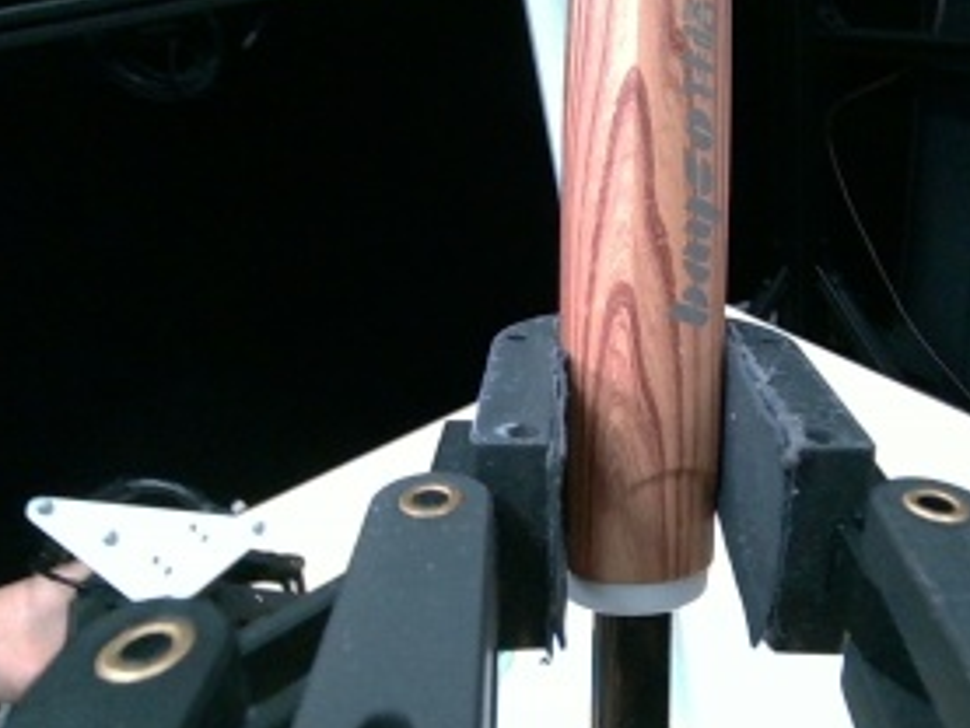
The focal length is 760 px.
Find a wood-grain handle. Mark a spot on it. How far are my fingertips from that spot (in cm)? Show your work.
Where the fingertips would meet: at (623, 366), depth ≈ 11.2 cm
Wood-grain handle: at (642, 239), depth ≈ 9.0 cm
Ahead = object depth - fingertip depth = 9.0 - 11.2 = -2.2 cm
Right of the fingertips ≈ 0.1 cm
Down from the fingertips ≈ -1.6 cm
Straight-line distance = √(ahead² + right² + down²) = √((-2.2)² + 0.1² + (-1.6)²) = 2.7 cm
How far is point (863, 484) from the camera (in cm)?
7.4
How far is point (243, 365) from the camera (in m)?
1.163
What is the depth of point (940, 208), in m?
1.326
